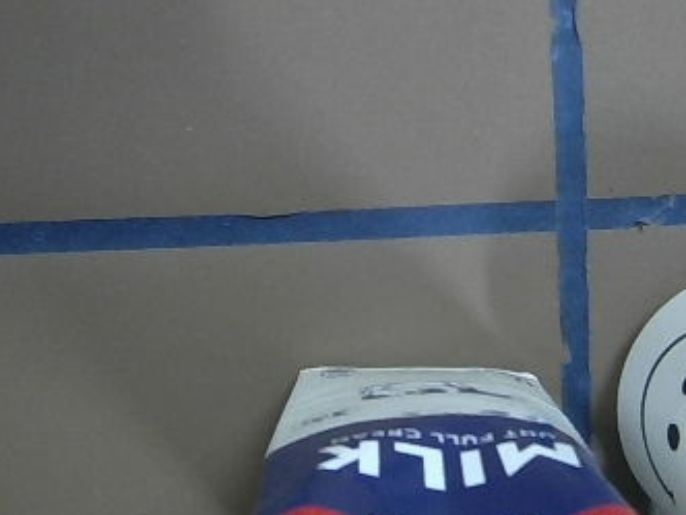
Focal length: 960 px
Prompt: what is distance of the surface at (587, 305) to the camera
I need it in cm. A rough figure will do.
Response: About 30 centimeters.

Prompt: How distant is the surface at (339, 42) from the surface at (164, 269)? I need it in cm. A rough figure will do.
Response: About 9 centimeters.

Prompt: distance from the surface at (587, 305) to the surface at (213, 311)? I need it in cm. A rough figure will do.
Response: About 12 centimeters.

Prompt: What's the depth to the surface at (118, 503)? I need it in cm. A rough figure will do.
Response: About 31 centimeters.

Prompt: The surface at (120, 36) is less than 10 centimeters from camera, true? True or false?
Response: False.

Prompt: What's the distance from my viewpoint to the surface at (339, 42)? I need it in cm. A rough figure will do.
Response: About 29 centimeters.

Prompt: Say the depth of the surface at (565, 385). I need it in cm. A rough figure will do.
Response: About 31 centimeters.

